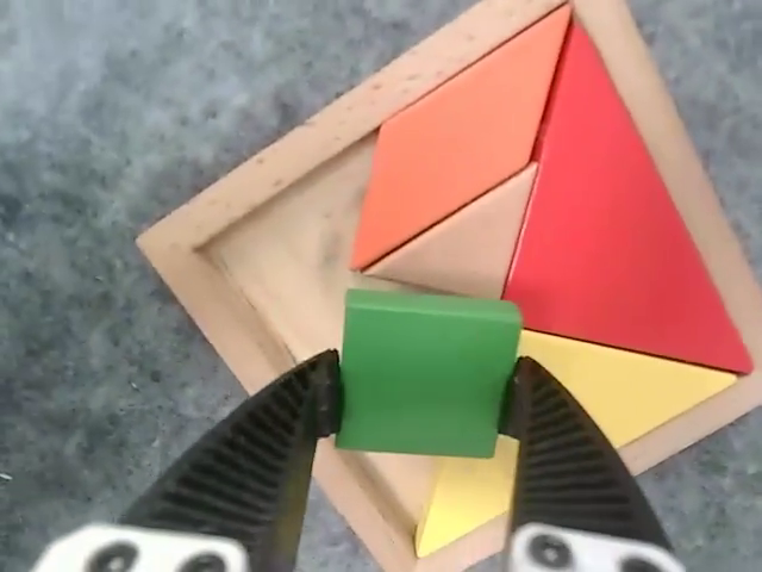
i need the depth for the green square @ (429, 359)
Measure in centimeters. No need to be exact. 12 centimeters
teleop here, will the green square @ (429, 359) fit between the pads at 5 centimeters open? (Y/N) Y
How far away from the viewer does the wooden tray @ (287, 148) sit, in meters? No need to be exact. 0.12 meters
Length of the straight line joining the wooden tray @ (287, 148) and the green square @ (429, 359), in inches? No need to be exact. 2 inches
